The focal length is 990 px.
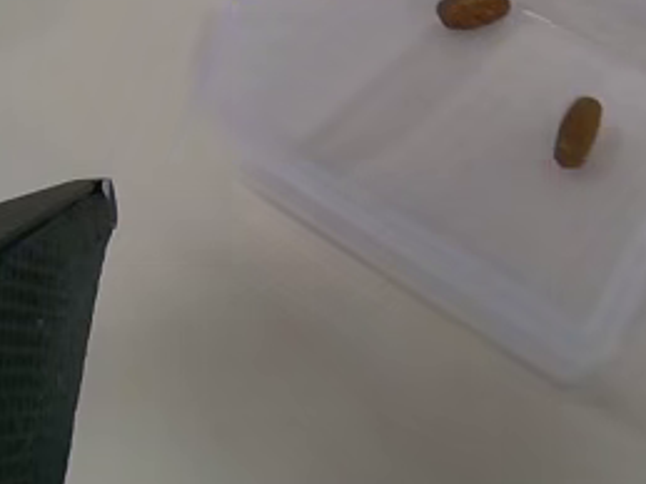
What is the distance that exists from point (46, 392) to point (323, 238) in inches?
5.42

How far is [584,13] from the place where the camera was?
0.852 ft

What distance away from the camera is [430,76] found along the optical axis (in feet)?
0.821

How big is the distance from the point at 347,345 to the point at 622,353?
55 mm

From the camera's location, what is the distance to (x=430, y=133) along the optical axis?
23.7cm

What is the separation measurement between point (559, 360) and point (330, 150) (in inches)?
2.99

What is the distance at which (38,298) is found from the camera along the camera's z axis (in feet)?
0.279

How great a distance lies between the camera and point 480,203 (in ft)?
0.729

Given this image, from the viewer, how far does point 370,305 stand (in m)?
0.209

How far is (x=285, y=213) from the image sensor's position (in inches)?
8.93

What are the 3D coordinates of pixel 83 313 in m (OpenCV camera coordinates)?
(-0.023, 0.007, 0.099)

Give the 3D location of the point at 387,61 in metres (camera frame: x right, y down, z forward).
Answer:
(0.017, -0.048, 0.255)

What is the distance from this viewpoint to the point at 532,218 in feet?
0.717

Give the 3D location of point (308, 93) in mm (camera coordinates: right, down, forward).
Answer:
(-4, -38, 251)

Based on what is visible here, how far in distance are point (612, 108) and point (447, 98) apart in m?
0.041

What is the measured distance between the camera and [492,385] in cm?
19.5
